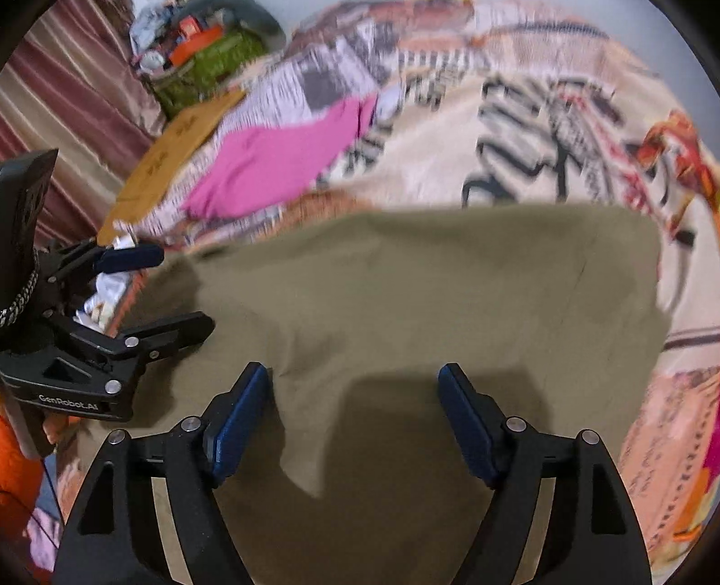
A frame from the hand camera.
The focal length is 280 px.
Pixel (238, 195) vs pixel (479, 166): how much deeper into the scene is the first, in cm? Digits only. 13.2
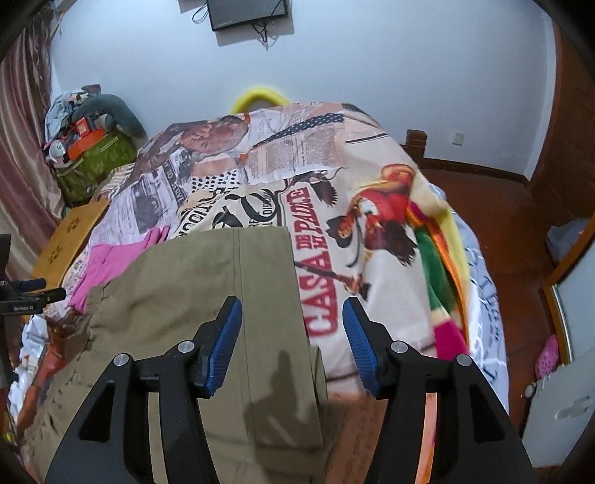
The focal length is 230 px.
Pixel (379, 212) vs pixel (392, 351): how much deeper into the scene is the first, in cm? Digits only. 17.9
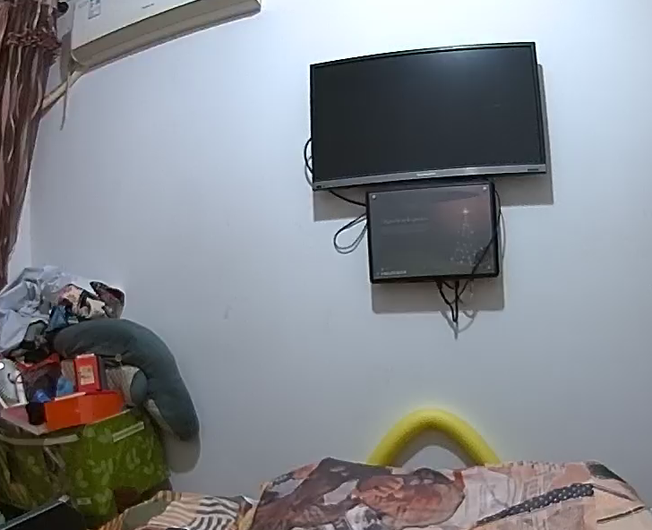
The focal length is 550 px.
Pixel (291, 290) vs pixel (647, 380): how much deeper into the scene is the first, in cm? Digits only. 36.8
